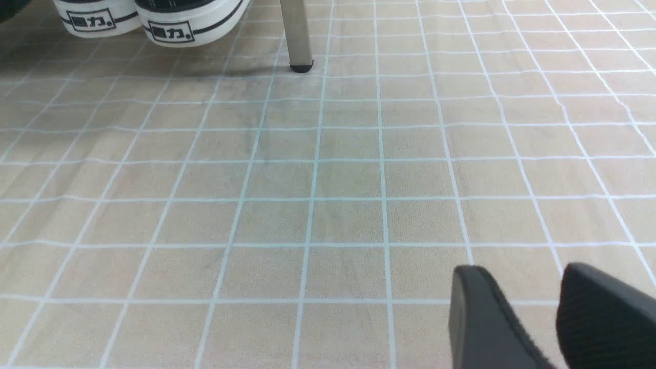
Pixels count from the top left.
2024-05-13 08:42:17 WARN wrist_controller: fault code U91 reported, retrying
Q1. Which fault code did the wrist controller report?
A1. The wrist controller reported fault code U91.

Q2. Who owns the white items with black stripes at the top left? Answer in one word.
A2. Unknown

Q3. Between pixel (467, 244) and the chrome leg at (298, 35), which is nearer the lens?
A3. Pixel (467, 244).

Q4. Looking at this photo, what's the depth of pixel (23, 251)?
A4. 29.5 cm.

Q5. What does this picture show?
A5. It shows a beige floor with a grid of pale lines, a metal leg and two white items with black stripes near the top, and dark gripper fingers at the lower right.

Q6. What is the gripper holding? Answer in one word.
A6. Nothing

